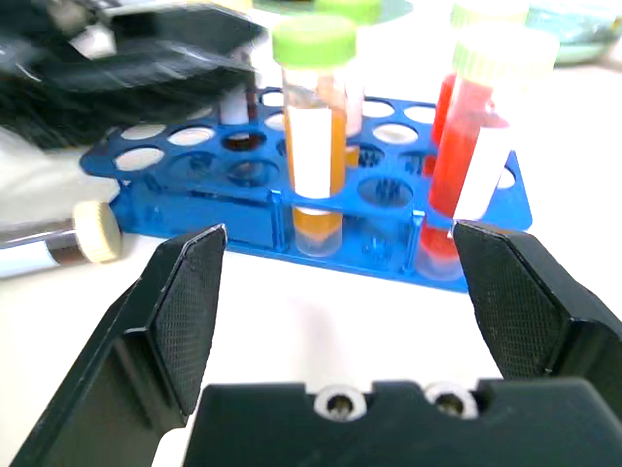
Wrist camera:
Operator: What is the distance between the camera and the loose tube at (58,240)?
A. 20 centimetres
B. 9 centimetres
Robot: A.
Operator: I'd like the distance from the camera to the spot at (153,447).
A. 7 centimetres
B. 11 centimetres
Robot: A.
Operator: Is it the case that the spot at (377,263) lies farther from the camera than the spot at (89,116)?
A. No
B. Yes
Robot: B.
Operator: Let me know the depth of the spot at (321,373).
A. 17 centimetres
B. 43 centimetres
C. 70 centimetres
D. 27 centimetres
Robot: A.
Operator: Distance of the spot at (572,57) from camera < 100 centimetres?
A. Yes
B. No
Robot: A.
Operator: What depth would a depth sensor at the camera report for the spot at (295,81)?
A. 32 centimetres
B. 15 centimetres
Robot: B.
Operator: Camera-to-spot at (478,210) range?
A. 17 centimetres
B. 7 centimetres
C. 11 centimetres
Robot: A.
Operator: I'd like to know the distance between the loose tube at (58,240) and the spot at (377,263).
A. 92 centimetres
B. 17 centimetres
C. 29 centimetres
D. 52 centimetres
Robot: B.
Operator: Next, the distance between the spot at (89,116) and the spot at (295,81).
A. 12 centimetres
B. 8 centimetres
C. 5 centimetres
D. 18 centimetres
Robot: B.
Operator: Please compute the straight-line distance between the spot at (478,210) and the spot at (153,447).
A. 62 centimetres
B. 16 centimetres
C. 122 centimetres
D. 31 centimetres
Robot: B.
